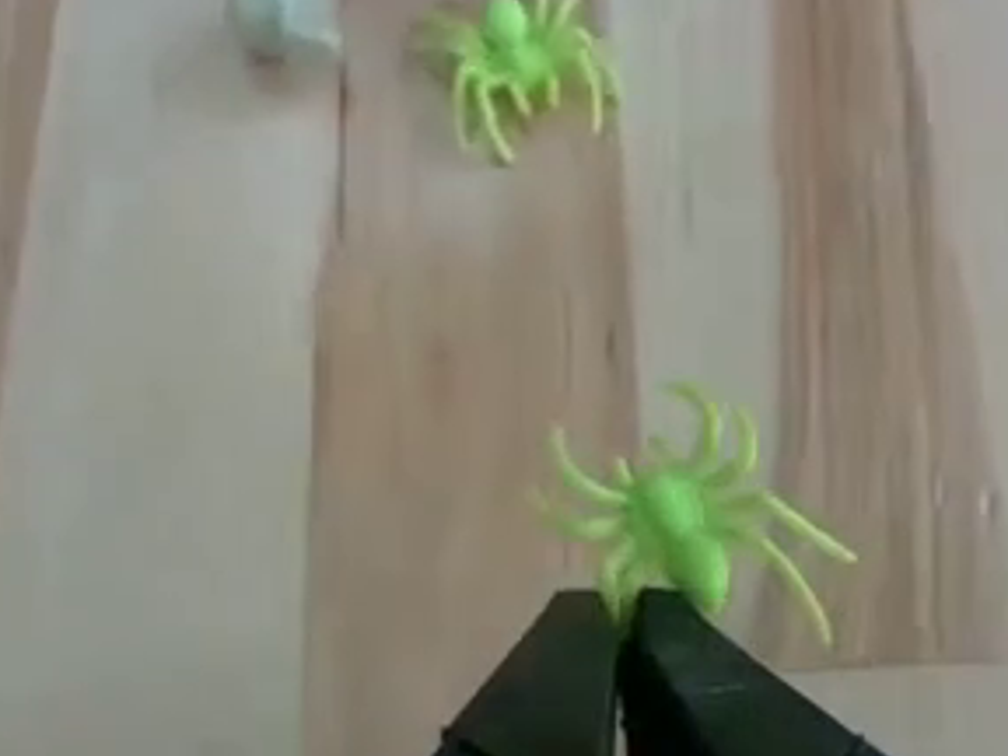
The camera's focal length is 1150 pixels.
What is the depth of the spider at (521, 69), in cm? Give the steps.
Real size ~ 2.4 cm
Edge pixels: (451, 93), (601, 44)
Size in the image = sqrt((601 - 451)**2 + (93 - 44)**2) = 158 px
Distance = focal length * real size / size in the image = 1150 * 2.4 / 158 = 17.5 cm
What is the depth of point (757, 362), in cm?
15.4
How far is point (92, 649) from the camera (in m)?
0.145
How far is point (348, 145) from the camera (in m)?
0.170
